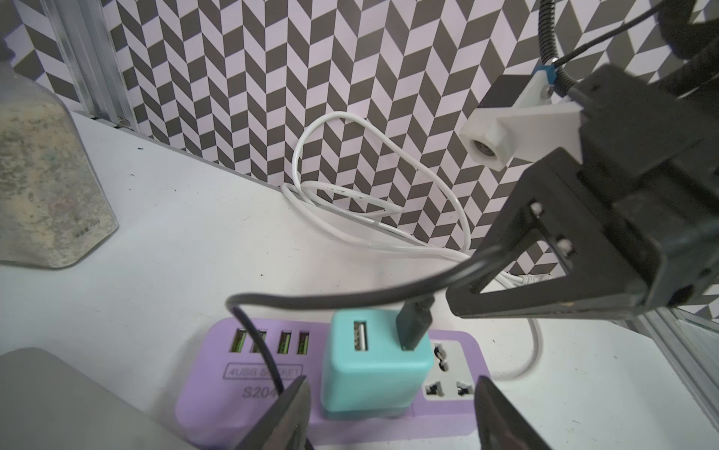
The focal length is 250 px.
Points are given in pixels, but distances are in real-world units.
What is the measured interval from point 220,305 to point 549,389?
248mm

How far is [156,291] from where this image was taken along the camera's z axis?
6.56 inches

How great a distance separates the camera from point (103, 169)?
0.24 m

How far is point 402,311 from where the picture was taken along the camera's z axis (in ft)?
0.33

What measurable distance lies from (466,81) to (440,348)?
24.9cm

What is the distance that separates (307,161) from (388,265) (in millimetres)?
195

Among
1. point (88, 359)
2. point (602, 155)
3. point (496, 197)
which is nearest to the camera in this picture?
point (602, 155)

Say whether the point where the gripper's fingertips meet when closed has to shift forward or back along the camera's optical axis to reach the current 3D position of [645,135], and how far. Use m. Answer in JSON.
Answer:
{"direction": "back", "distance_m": 0.019}

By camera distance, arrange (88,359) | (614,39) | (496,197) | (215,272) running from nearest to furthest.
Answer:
(88,359) → (215,272) → (614,39) → (496,197)

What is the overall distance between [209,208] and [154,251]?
63 mm

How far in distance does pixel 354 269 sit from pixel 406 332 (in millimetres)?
139

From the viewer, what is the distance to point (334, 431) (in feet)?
0.39

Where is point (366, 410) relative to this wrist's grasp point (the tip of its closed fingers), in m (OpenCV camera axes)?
(-0.005, 0.022, 0.017)

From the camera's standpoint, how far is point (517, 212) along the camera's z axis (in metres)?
0.13

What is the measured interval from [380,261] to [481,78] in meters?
0.21

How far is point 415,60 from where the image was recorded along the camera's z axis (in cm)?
26.6

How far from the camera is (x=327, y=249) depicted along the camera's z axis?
0.24m

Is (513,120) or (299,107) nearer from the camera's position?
(513,120)

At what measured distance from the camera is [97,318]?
0.14m

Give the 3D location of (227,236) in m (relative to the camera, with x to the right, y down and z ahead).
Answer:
(-0.130, 0.000, 0.221)

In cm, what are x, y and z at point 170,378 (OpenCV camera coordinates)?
(-10.9, 7.0, 13.3)

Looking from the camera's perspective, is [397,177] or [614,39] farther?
[397,177]

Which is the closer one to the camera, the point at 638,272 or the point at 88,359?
the point at 638,272

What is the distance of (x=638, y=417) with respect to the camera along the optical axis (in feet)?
0.64

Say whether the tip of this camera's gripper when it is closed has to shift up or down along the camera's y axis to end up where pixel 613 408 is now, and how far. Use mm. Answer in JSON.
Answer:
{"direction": "down", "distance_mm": 74}

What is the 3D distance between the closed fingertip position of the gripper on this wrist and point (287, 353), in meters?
0.06

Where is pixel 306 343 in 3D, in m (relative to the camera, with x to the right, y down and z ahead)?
(-0.038, 0.054, 0.136)
